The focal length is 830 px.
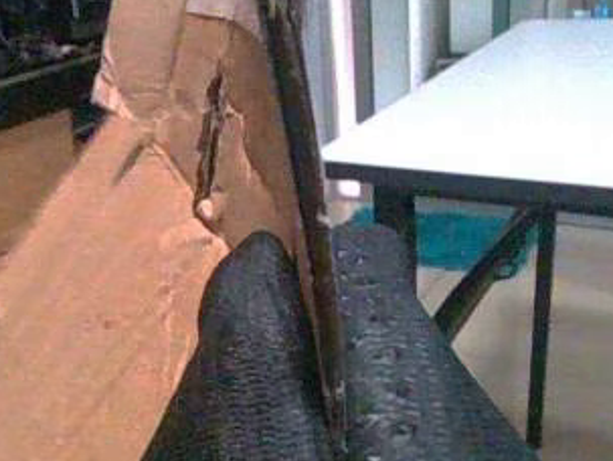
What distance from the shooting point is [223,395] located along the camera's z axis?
6.5 cm

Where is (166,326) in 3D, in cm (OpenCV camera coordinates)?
(-2.5, 1.7, 14.6)

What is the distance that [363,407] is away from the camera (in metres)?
0.064

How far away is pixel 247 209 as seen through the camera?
13.1 cm

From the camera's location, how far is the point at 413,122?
79.4 centimetres

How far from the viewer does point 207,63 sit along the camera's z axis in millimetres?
150

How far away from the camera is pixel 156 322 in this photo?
148 mm

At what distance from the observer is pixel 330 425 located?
6.4 cm

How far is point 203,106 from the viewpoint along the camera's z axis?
0.495 feet

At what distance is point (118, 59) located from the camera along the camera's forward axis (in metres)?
0.178
